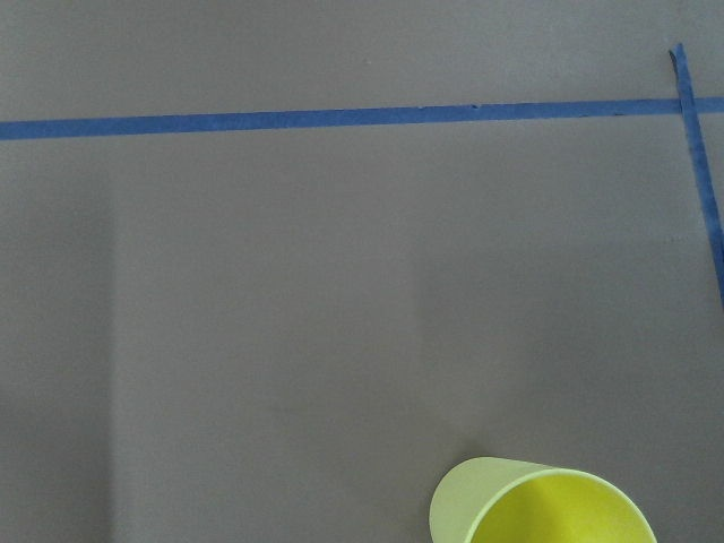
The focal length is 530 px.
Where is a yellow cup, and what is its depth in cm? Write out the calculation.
Pixel: (554, 514)
Endpoints: (432, 500), (630, 500)
Size in pixels = 630 - 432 = 198 px
Real size ≈ 8.6 cm
Distance = focal length × real size / size in pixels = 530 × 8.6 / 198 = 23.0 cm
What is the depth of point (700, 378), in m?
0.29
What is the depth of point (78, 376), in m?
0.25
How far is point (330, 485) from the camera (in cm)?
25.7
